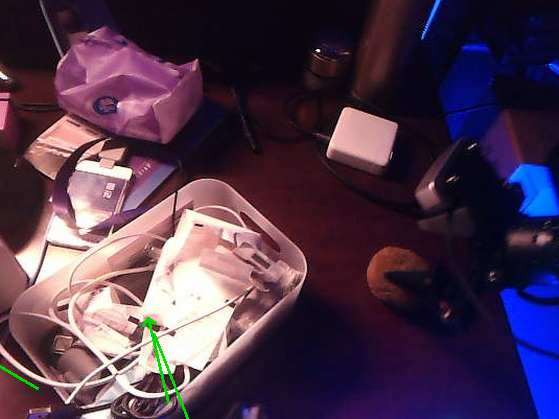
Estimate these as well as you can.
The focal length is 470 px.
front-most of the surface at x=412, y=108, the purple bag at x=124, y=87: the purple bag at x=124, y=87
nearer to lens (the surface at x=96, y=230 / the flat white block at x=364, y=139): the surface at x=96, y=230
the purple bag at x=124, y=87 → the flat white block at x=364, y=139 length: 11.4 inches
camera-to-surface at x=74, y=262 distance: 16.3 inches
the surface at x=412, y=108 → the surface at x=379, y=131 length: 4.1 inches
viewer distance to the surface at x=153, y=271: 18.3 inches
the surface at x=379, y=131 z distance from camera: 24.3 inches
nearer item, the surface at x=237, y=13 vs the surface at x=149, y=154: the surface at x=149, y=154
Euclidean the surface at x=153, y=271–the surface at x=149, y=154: 6.9 inches
